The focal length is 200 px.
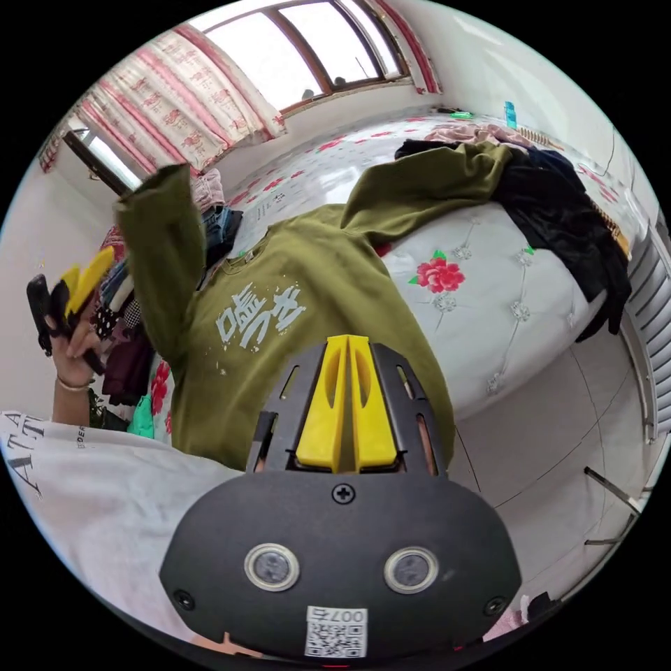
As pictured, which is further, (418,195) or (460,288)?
(418,195)

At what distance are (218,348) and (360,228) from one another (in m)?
0.586

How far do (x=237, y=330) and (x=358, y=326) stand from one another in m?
0.419

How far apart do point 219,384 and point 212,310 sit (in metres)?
0.343

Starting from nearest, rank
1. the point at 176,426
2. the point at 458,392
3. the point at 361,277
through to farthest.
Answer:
the point at 458,392
the point at 361,277
the point at 176,426

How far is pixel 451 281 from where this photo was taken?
0.376 m

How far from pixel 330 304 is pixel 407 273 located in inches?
7.69

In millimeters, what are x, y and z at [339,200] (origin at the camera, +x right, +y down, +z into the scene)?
(14, -590, 701)

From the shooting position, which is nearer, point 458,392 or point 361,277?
point 458,392

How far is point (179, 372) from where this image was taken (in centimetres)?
64.4

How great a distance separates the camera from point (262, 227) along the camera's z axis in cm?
89.2

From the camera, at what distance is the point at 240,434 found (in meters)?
0.408

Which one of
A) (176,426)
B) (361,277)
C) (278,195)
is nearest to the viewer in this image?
(361,277)

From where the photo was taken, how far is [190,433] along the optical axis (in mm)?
506

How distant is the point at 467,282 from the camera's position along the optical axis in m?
0.361

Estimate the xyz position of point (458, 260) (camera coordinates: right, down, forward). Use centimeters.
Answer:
(28.9, -19.2, 38.9)

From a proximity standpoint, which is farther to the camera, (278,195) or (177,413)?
(278,195)

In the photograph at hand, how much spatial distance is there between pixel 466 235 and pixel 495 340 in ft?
0.985

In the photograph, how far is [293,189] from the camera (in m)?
1.001

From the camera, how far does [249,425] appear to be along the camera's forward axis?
0.412m

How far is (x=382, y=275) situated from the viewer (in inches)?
16.09

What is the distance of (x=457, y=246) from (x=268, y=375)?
564 millimetres

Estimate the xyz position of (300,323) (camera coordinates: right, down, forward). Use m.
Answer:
(-0.085, -0.045, 0.472)
